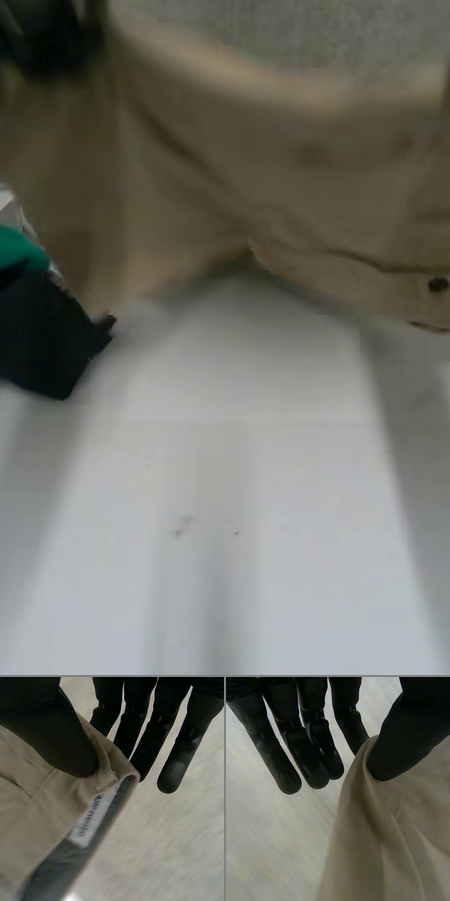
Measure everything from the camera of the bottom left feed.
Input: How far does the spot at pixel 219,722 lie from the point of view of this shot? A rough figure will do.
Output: 65 cm
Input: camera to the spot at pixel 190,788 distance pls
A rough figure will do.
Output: 65 cm
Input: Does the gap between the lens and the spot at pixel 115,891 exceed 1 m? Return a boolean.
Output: False
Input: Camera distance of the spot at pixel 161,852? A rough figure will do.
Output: 64 cm
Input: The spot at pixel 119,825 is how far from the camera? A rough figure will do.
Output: 66 cm
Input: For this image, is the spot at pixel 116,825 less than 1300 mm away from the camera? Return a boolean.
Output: True
